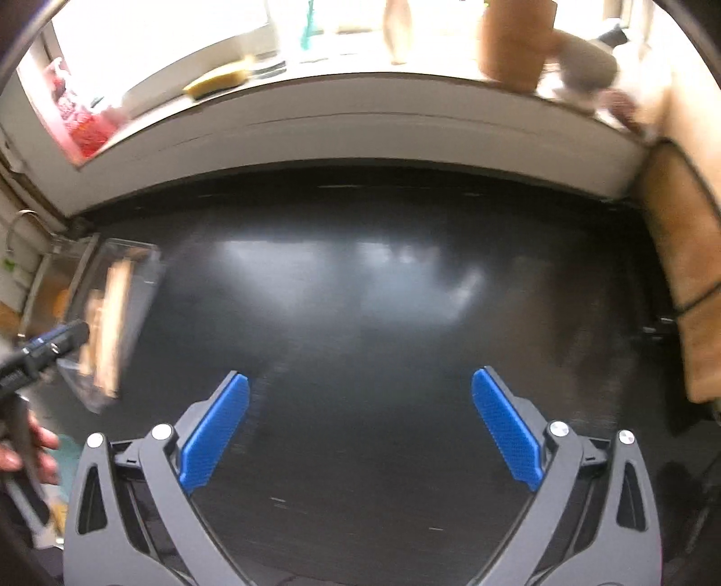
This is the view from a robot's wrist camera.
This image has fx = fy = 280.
A string stretched from the point at (210, 418) to the point at (231, 75) would measure 383 mm.
Relative to the camera, the point at (143, 423) sits at a depth of 253 mm.
Of the point at (231, 75) and the point at (489, 496), the lower depth value goes to the point at (489, 496).
Between the point at (263, 288) and the point at (210, 418), the one that comes first in depth is the point at (210, 418).
The point at (390, 498) appears at a camera distance of 216 mm.
The distance from the point at (263, 288) to the point at (489, 496) is 349 mm.
In this image, the depth of the point at (373, 434) is roughly 246 mm.
